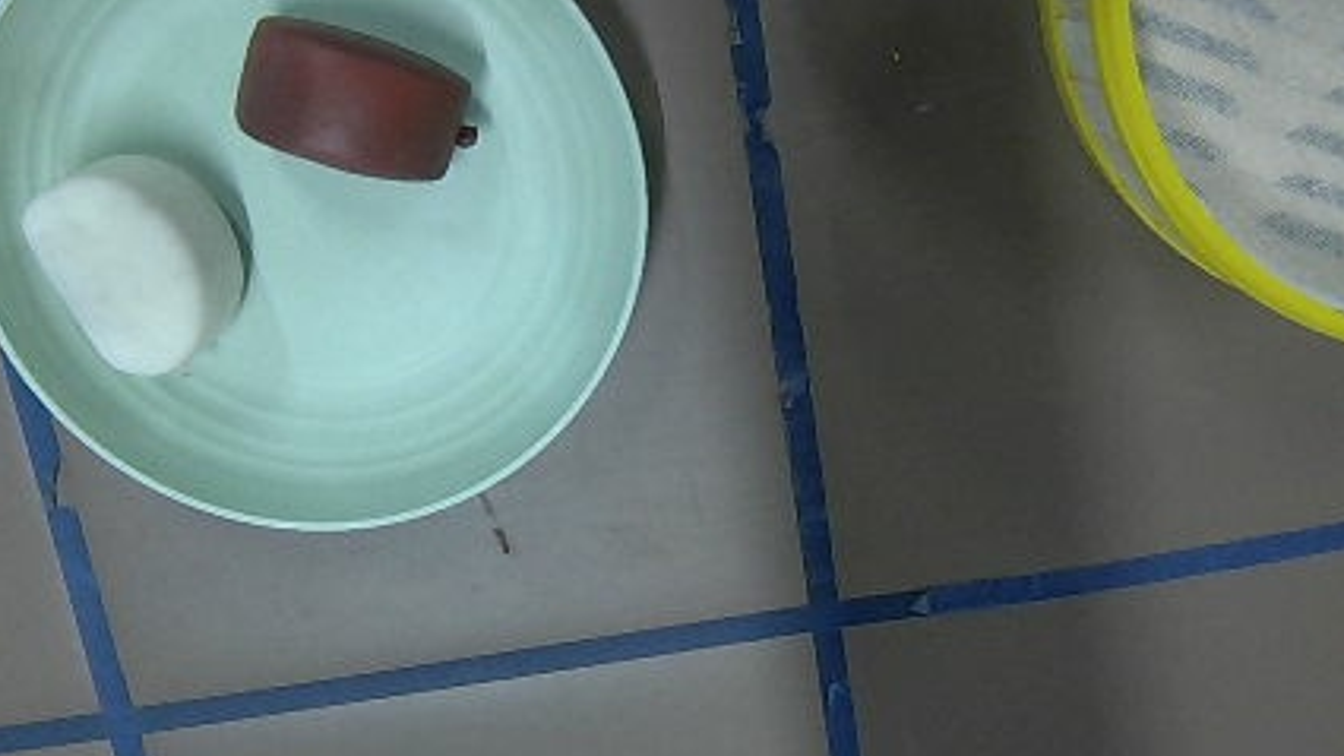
(1) If the white bun at (134,264) slides right in the image, does the sideways gap between it and the brown bun at (352,99) get smaller?
Solution: Yes.
(2) If the photo were cut vertically halfway between the white bun at (134,264) and the brown bun at (352,99), would the white bun at (134,264) be on the left or right piece?
Solution: Left.
